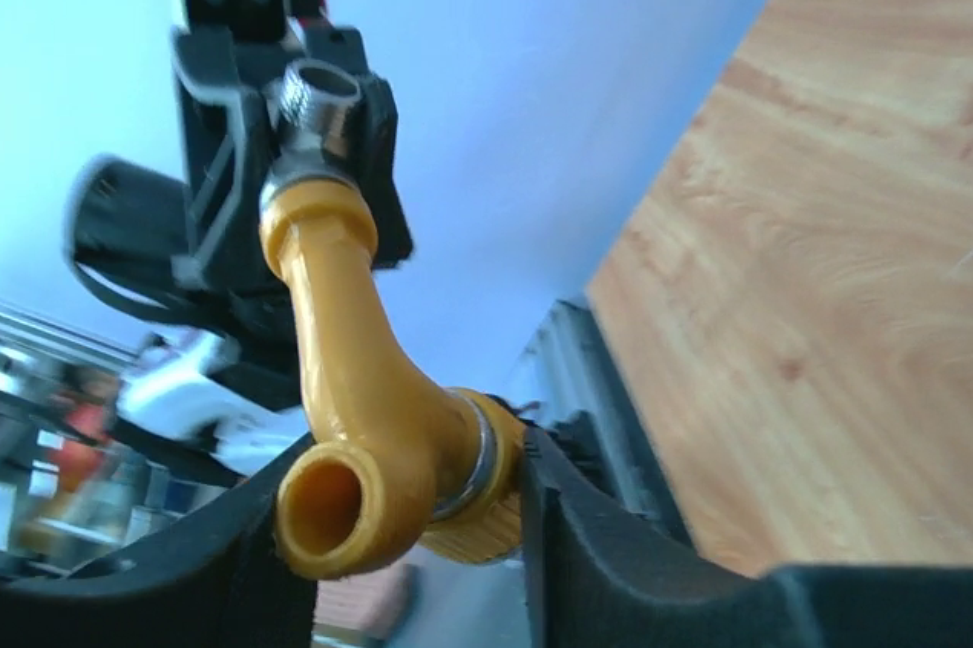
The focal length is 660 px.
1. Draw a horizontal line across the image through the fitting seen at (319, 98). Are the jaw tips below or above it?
below
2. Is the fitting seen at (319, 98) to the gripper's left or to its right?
left
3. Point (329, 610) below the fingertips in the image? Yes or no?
yes
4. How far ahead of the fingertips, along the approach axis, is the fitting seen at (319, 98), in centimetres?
about 7 cm
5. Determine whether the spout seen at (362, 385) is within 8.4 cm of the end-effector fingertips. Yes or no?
yes
